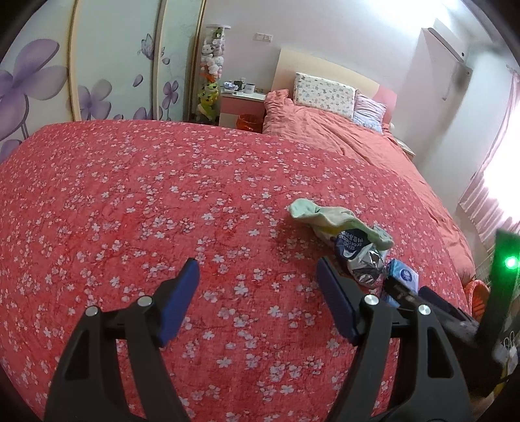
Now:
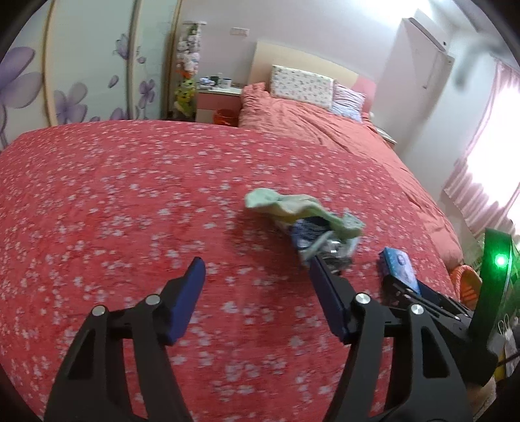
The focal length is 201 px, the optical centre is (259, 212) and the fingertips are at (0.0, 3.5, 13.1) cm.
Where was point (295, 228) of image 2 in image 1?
[340, 239]
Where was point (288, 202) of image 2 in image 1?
[328, 213]
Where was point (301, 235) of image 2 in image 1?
[345, 246]
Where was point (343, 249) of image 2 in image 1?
[380, 260]
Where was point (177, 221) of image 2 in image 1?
[221, 227]
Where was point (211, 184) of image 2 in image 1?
[252, 191]
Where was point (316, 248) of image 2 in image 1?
[360, 258]
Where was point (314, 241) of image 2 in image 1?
[357, 252]
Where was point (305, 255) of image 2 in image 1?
[352, 265]
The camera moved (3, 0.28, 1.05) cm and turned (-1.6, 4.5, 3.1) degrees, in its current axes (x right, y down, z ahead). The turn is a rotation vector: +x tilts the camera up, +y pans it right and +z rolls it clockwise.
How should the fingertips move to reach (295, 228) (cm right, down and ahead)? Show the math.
Same point in image 1: (340, 239)
Lens distortion: too large to triangulate
Depth ≈ 16.8 cm
Right of the camera = (x − centre x) × depth / focal length = (295 − 259) × 16.8 / 201 = 3.0 cm
Down from the camera = (y − centre y) × depth / focal length = (228 − 212) × 16.8 / 201 = 1.3 cm
Offset = (right, down, depth) − fingertips = (3.0, 1.3, 16.8) − (0.0, 3.5, 13.1) = (3.0, -2.2, 3.7) cm
If I closed now, would that point be between the fingertips? no
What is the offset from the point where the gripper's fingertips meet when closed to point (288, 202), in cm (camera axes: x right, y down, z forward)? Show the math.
Same point in image 1: (328, 213)
Lens distortion: too large to triangulate
Depth ≈ 19.7 cm
Right of the camera = (x − centre x) × depth / focal length = (288 − 259) × 19.7 / 201 = 2.8 cm
Down from the camera = (y − centre y) × depth / focal length = (202 − 212) × 19.7 / 201 = -1.0 cm
Offset = (right, down, depth) − fingertips = (2.8, -1.0, 19.7) − (0.0, 3.5, 13.1) = (2.8, -4.5, 6.6) cm
If I closed now, would that point be between the fingertips? no
